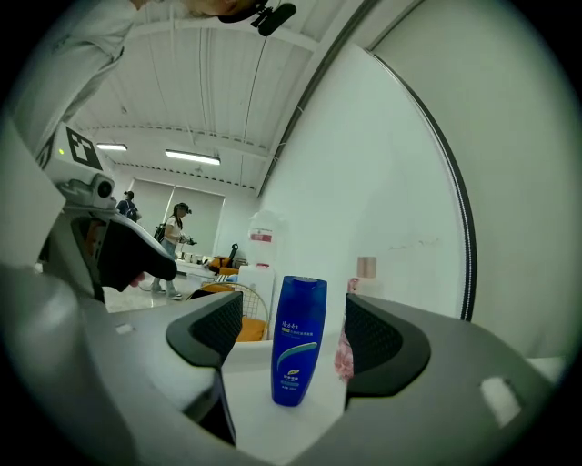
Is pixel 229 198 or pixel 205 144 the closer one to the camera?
pixel 205 144

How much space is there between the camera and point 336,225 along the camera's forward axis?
495mm

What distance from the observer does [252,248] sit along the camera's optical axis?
108.3cm

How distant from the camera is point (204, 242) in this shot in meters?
3.232

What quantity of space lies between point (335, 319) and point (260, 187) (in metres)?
3.466

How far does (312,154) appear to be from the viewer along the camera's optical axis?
0.852 meters

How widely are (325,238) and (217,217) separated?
360.7cm

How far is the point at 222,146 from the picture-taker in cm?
206.7

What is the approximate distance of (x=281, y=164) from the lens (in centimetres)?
192.4

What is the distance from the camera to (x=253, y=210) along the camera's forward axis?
3816 millimetres

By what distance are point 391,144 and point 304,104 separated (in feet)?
5.339

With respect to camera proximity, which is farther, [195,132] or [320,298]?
[195,132]

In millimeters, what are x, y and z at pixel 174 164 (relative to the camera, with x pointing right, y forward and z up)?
(-3021, 2693, 1609)

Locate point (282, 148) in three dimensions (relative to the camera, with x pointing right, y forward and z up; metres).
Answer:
(-0.168, 2.150, 1.332)

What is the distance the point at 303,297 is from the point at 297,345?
0.056 metres

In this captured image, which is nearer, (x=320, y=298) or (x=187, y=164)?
(x=320, y=298)

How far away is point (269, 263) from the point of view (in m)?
1.075

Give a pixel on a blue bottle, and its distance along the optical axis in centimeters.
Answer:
(297,342), 12.1 centimeters

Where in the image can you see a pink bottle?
[342,356]
